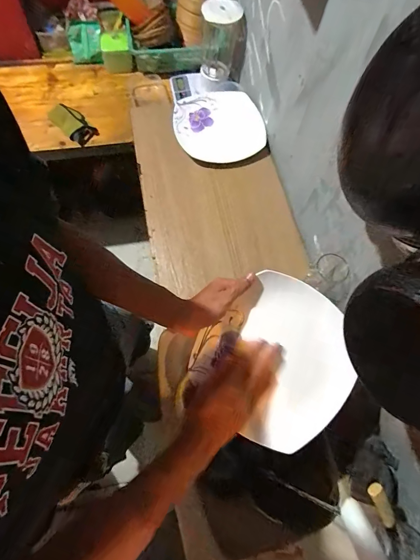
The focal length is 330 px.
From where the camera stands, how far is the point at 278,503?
0.72 metres

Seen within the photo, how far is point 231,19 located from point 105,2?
20.30 inches

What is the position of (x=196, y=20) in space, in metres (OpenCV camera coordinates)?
(-0.048, -0.866, 1.057)

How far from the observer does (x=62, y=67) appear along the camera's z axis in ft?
3.78

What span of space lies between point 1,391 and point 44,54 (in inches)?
53.40

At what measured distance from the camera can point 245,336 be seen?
0.58 m

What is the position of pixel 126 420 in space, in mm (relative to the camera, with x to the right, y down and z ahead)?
(-329, 540, 1299)

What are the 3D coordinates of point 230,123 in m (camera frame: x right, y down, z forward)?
(0.059, -0.473, 0.979)

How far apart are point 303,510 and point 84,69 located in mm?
1470

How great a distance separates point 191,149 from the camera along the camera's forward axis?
93.1cm

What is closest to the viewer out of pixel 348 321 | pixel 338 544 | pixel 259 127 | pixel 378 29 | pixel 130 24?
pixel 348 321

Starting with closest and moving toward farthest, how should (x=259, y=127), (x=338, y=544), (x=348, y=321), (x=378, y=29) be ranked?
(x=348, y=321) < (x=378, y=29) < (x=338, y=544) < (x=259, y=127)

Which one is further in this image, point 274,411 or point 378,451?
point 378,451

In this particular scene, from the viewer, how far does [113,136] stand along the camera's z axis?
1067 millimetres

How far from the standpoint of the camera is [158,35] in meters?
1.07

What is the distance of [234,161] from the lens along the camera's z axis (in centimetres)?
93.0

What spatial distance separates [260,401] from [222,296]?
18.9 cm

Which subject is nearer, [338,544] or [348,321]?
[348,321]

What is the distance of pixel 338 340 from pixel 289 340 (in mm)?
81

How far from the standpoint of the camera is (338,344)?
57.3 centimetres

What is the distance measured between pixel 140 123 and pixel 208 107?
0.22 m

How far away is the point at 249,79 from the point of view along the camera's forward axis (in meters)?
1.03

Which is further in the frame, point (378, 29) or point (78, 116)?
point (78, 116)
